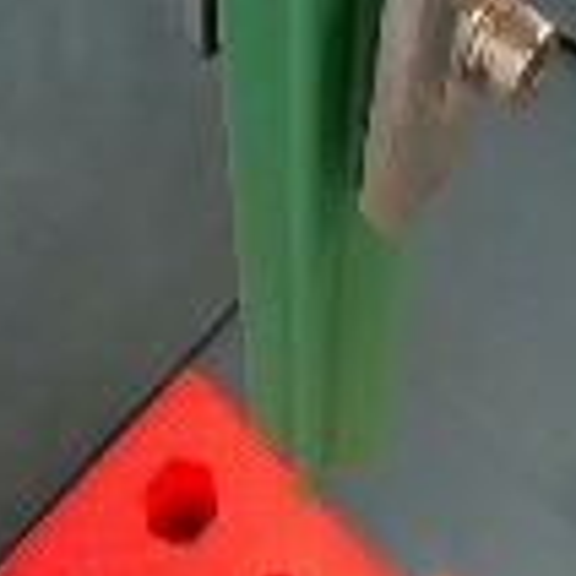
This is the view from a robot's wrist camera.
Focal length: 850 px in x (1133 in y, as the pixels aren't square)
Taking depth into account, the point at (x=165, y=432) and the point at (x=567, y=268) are 0.271 m apart.
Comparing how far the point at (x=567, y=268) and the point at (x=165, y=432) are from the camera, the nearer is the point at (x=165, y=432).
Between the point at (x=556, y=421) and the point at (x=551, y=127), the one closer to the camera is the point at (x=556, y=421).
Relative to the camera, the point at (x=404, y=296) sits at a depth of 0.525 m.
